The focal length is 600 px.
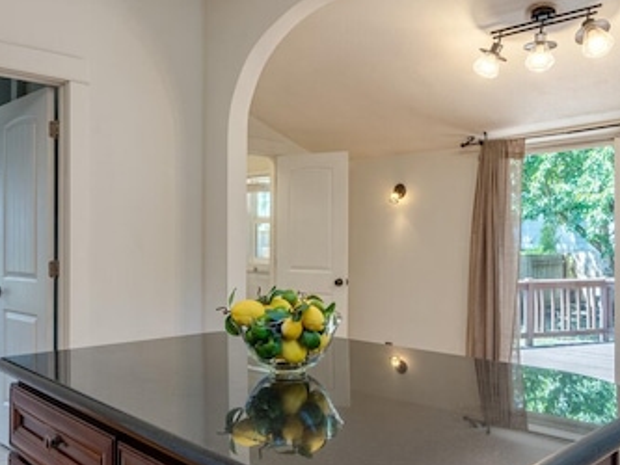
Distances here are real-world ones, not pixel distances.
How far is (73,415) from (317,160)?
148 inches

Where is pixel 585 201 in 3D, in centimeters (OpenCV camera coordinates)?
(199, -22, 435)

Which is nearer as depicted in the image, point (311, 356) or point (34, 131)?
point (311, 356)

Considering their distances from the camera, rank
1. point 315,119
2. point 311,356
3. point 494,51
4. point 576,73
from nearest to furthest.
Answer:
point 311,356
point 494,51
point 576,73
point 315,119

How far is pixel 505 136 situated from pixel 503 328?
1434 mm

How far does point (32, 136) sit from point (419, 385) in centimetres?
272

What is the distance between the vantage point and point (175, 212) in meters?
3.33

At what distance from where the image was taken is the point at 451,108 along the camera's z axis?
431 cm

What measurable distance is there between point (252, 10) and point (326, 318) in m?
2.31

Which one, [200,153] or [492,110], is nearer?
[200,153]

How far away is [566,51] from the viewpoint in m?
3.45

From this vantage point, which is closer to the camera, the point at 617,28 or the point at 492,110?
the point at 617,28

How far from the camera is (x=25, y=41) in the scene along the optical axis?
2837 millimetres

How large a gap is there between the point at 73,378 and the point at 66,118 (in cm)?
203

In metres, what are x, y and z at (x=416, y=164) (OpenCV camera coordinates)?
(0.91, -0.57, 5.16)

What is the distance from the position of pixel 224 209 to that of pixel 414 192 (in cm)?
236

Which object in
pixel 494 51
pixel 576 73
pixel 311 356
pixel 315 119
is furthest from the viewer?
pixel 315 119

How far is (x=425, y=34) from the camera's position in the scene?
137 inches

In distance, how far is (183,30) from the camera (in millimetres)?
3410

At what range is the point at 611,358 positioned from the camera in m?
4.10

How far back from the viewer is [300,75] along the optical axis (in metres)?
4.29

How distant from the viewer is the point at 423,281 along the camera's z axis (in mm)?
5078

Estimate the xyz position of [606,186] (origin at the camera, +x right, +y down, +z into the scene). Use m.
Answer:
(2.07, -0.31, 4.21)
